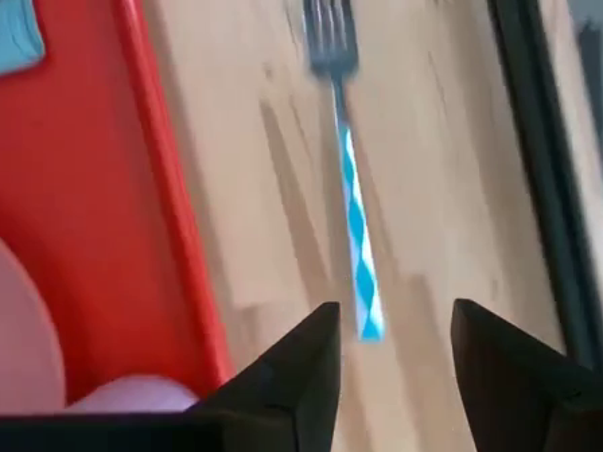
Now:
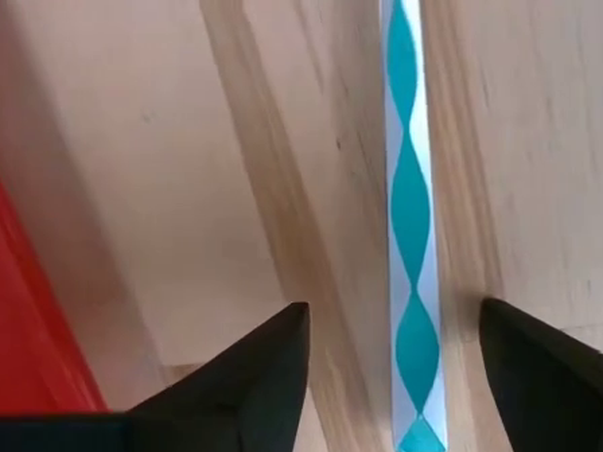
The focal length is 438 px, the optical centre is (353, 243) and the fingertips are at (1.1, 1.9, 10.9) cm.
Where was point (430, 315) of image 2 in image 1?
[369, 269]
